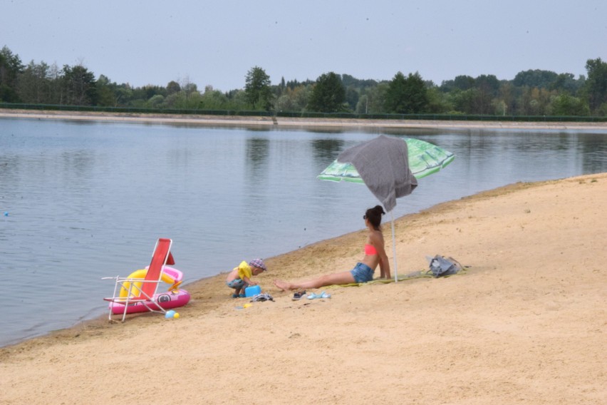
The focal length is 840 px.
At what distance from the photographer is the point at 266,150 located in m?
55.4

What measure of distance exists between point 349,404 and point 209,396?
1.20 m

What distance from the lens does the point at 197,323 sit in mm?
9906

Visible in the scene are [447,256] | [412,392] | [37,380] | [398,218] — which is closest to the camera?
[412,392]

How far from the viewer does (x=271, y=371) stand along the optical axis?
7.42 meters

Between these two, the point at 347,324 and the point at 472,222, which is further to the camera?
the point at 472,222

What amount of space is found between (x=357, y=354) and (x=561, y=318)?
7.33 ft

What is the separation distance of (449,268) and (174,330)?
3.83m

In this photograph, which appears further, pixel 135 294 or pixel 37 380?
pixel 135 294

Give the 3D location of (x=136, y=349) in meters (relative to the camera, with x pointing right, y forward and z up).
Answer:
(-1.76, 8.82, -1.54)

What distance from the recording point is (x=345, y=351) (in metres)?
7.85

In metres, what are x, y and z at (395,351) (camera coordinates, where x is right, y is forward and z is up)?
(0.85, 7.71, -1.38)

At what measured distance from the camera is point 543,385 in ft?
21.7

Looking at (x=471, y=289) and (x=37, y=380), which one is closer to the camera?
(x=37, y=380)

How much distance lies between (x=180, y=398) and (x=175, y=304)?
15.5 feet

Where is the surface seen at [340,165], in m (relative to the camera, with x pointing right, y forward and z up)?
(0.50, 11.29, 0.50)

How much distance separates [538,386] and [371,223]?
16.7ft

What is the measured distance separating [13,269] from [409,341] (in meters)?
9.14

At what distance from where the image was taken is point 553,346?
24.6ft

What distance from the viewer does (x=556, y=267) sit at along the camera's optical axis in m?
10.9

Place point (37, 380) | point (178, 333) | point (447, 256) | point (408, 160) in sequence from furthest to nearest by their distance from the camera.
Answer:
point (447, 256) → point (408, 160) → point (178, 333) → point (37, 380)

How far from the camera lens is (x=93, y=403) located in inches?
276

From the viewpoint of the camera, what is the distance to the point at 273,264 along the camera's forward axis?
1548cm
